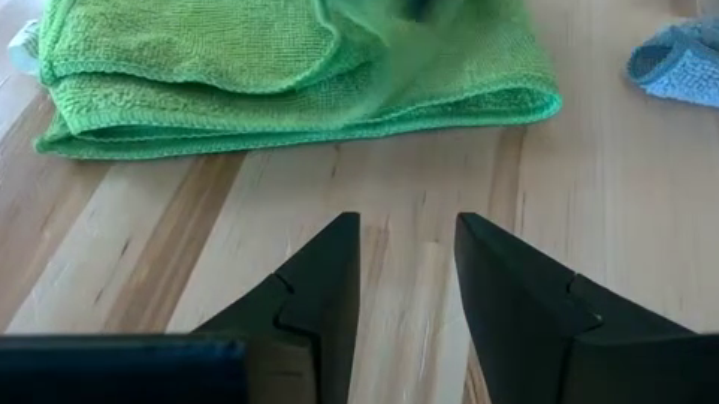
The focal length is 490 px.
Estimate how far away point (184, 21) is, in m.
0.17
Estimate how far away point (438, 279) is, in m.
0.15
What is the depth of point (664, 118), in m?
0.20
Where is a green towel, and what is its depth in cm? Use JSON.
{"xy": [213, 56], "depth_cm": 16.7}
